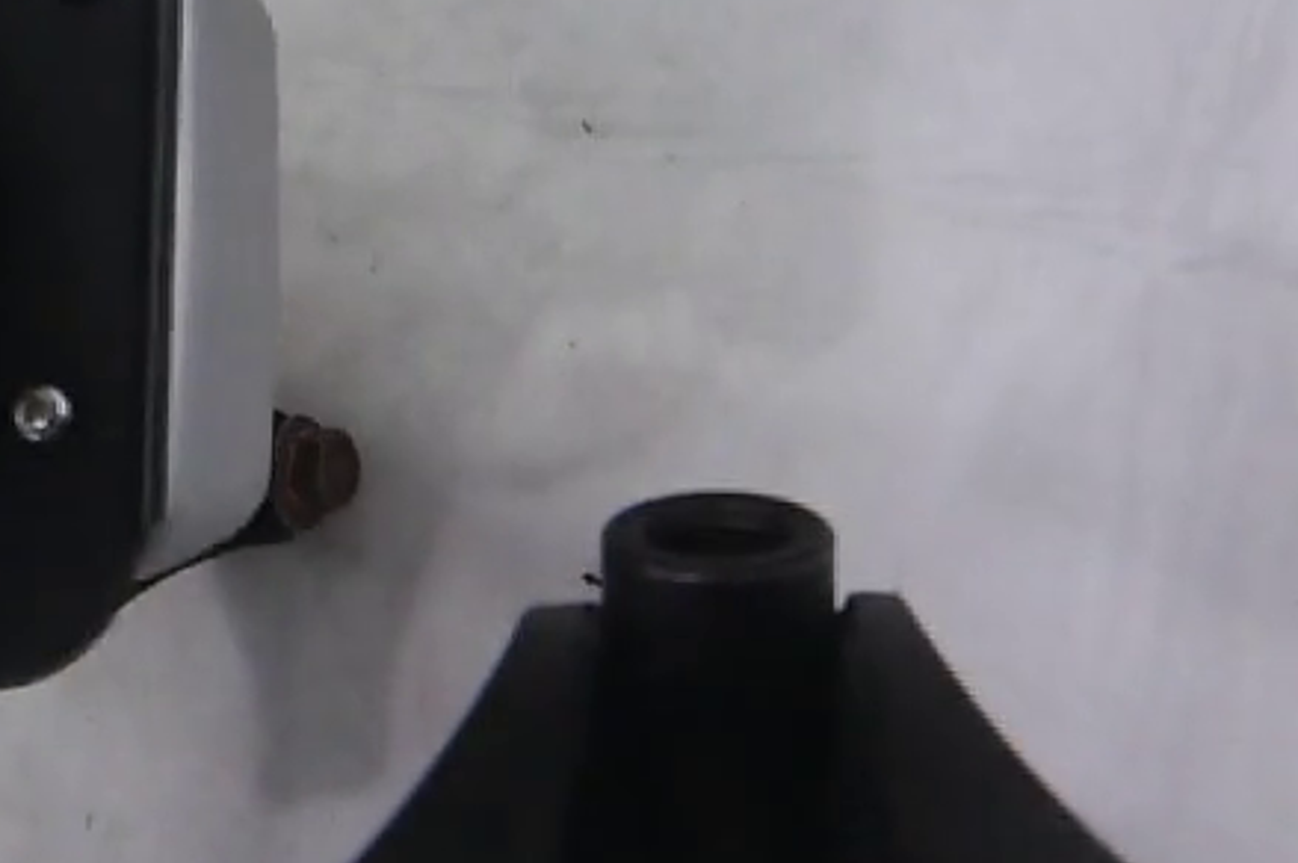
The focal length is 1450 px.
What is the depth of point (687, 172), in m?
0.271
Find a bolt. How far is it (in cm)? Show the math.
Position in the image: (314, 456)
Opposite edges: (311, 529), (319, 425)
Apparent span = √((319 − 311)² + (529 − 425)²) = 104 px
Real span ≈ 1.8 cm
Distance = focal length × real span ÷ apparent span = 1450 × 1.8 ÷ 104 = 25.1 cm
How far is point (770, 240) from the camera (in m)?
0.267
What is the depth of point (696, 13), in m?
0.277
